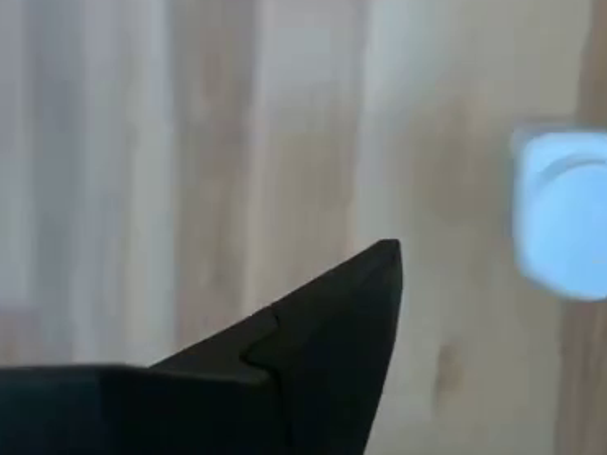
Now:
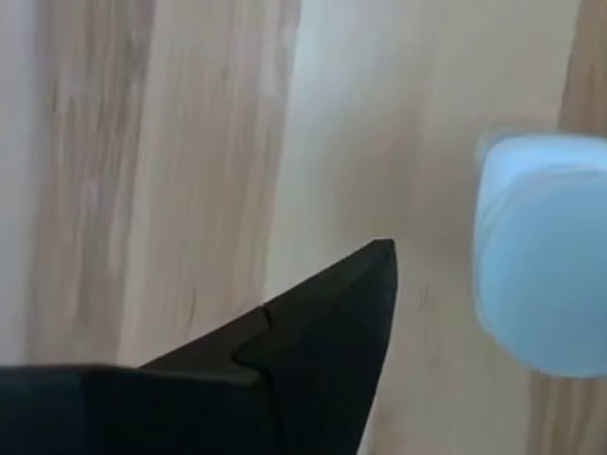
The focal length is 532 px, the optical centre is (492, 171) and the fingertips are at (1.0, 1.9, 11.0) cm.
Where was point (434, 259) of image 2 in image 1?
[483, 232]
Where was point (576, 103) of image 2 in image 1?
[589, 100]
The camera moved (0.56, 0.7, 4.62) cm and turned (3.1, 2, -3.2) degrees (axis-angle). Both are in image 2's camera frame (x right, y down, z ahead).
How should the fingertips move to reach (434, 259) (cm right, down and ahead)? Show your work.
In image 1: (483, 232)
Lens distortion: small
With the camera's turn undone = (483, 232) rotated by (-3.1, -2, 3.2) degrees = (460, 260)
Disparity in x = 460 - 434 = 26 px
Pixels from centre = 460 - 492 = -32 px
Depth = (focal length * move right - pixels from centre * move ahead) / disparity = (532 * 0.56 - (-32) * 4.62) / 26 = (297.92 - (-147.84)) / 26 = 445.76 / 26 = 17.1 cm
Right of the camera = (x - centre x) * depth / focal length = (434 - 492) * 17.1 / 532 = -1.9 cm
Down from the camera = (y - centre y) * depth / focal length = (259 - 171) * 17.1 / 532 = 2.8 cm
Offset = (right, down, depth) - fingertips = (-1.9, 2.8, 17.1) - (1.0, 1.9, 11.0) = (-2.9, 0.9, 6.1) cm
Is that point where the fingertips would close? no
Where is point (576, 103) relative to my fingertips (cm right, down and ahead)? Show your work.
In image 1: (589, 100)
Lens distortion: small
With the camera's turn undone = (589, 100) rotated by (-3.1, -2, 3.2) degrees = (572, 134)
Disparity in y = 134 - 103 = 31 px
Pixels from centre = 134 - 171 = -37 px
Depth = (focal length * move down - pixels from centre * move ahead) / disparity = (532 * 0.7 - (-37) * 4.62) / 31 = (372.4 - (-170.94)) / 31 = 543.34 / 31 = 17.5 cm
Right of the camera = (x - centre x) * depth / focal length = (576 - 492) * 17.5 / 532 = 2.8 cm
Down from the camera = (y - centre y) * depth / focal length = (103 - 171) * 17.5 / 532 = -2.2 cm
Offset = (right, down, depth) - fingertips = (2.8, -2.2, 17.5) - (1.0, 1.9, 11.0) = (1.8, -4.1, 6.5) cm
Is that point where the fingertips would close? no
